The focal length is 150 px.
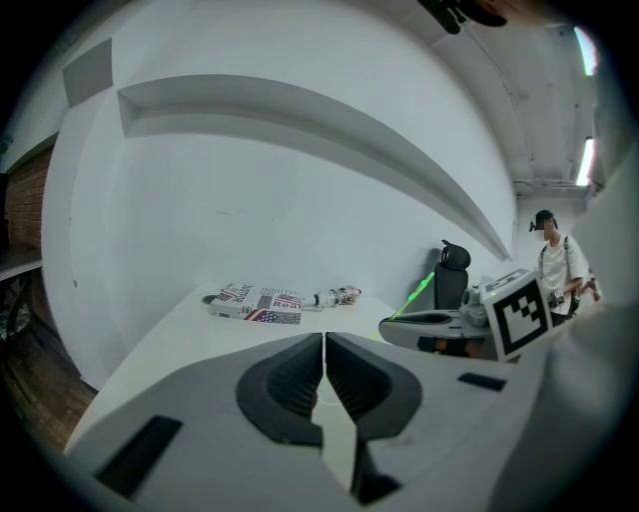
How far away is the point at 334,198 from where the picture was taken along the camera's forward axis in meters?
0.604

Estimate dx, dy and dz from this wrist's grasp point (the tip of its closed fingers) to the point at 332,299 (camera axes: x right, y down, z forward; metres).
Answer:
(0.035, 0.110, 0.439)

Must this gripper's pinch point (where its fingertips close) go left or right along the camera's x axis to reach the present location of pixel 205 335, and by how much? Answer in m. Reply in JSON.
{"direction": "left", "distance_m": 0.275}

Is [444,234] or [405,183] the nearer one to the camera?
[405,183]

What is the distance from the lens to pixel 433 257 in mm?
895

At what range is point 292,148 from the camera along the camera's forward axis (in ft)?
1.694

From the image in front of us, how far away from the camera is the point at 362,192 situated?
25.30 inches

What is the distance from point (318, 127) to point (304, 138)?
0.090 meters

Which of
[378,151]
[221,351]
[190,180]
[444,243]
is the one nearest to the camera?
[221,351]

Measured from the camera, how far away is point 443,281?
28.01 inches

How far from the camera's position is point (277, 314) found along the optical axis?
0.391 m

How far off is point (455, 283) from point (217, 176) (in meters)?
1.371

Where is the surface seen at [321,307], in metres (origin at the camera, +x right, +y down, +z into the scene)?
(0.002, 0.188, 0.528)

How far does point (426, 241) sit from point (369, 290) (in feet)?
1.675

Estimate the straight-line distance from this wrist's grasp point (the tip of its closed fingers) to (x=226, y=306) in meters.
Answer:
0.372

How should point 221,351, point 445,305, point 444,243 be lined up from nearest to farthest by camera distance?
point 221,351
point 445,305
point 444,243

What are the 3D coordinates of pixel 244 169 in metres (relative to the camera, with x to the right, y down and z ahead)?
(-0.284, -0.317, 0.473)

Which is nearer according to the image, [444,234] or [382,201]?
[382,201]

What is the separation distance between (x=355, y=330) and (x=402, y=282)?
542 mm

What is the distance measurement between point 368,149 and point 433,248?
75.0 cm

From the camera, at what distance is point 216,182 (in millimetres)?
448

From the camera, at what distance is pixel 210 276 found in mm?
488

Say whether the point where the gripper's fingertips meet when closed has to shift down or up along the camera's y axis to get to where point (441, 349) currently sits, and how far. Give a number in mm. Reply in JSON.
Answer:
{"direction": "down", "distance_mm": 50}

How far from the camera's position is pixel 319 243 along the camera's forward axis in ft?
2.004

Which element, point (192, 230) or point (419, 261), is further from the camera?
point (419, 261)

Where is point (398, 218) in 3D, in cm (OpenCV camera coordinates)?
(40.9, -19.7, 73.3)

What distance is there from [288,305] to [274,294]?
83mm
